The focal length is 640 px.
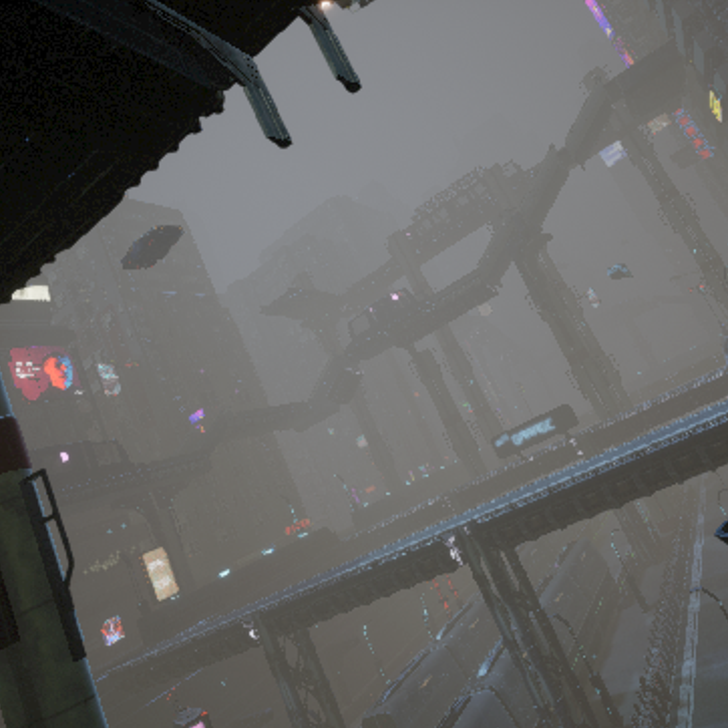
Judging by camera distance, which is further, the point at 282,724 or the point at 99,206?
the point at 282,724

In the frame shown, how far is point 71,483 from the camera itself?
4633cm

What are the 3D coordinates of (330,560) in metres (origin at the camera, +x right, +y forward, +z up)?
(-3.27, 64.56, -19.07)

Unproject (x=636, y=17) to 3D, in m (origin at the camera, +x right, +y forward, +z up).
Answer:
(33.70, 76.77, 43.05)

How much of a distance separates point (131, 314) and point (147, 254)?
3808cm

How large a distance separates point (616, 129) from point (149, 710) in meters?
71.8

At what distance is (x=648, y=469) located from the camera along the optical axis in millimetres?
26753

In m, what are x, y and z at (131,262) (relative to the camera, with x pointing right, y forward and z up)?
(-13.13, 36.22, 5.82)

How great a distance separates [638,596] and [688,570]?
7.12 m

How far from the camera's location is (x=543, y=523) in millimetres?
28543

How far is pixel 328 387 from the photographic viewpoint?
74098 millimetres

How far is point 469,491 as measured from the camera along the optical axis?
61.3 meters

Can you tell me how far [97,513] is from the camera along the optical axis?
2307 inches

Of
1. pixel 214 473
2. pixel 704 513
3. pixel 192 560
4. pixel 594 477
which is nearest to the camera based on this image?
pixel 594 477

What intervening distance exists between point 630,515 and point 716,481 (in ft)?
84.6

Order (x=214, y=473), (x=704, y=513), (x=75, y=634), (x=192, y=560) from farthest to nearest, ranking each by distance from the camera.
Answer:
(x=214, y=473) > (x=192, y=560) > (x=704, y=513) > (x=75, y=634)

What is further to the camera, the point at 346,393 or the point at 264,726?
the point at 346,393

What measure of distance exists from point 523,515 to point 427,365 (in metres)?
45.6

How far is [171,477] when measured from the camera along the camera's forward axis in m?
54.8

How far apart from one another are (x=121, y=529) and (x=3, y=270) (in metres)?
55.2

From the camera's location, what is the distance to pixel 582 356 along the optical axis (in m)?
65.4

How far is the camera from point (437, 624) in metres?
70.2

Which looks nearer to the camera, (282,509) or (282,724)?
(282,724)
